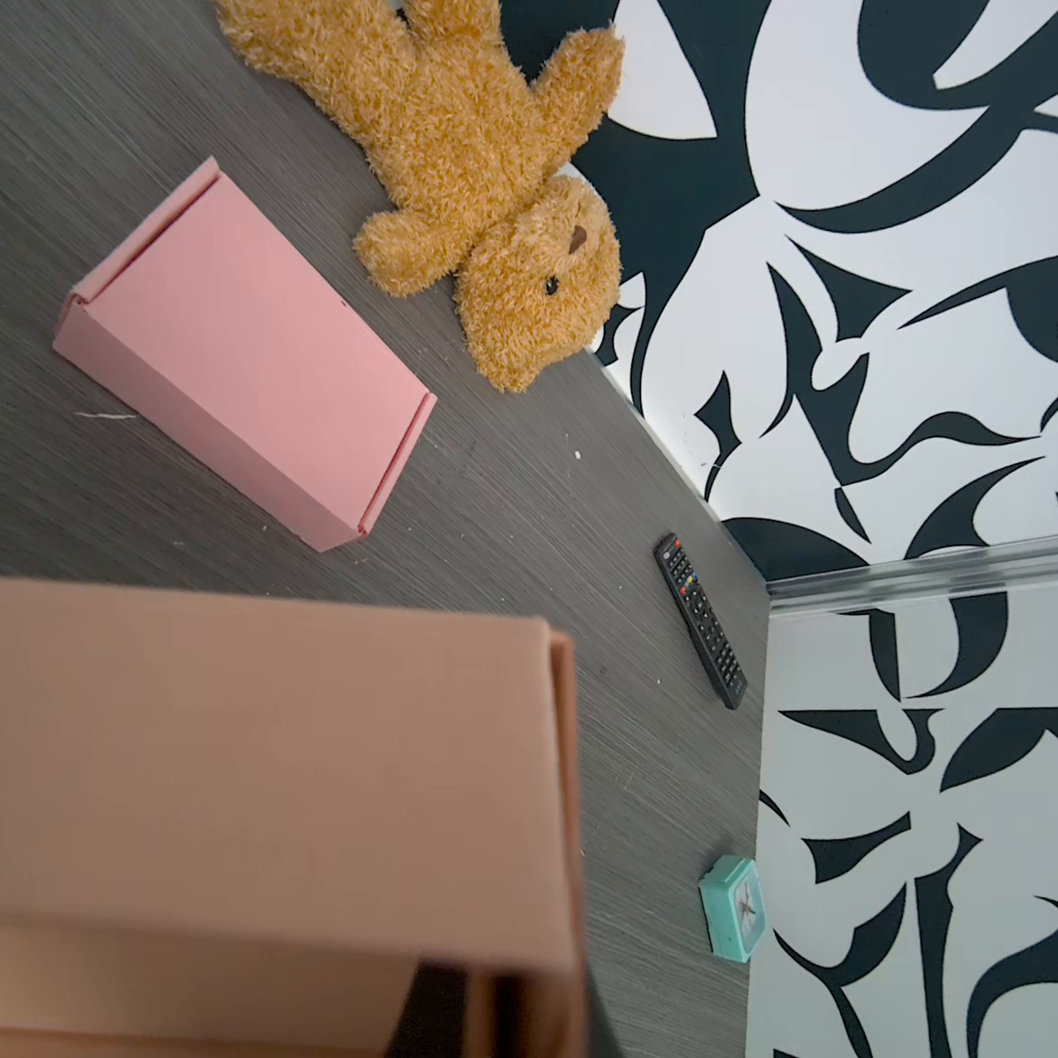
Input: If this photo were rotated a quarter turn clockwise, which part would the pink box at 207,324 end up in, bottom or top?
Output: Top.
Input: Mirror this picture across its vertical midline: is the pink box at 207,324 now right or left of centre?
Output: Right.
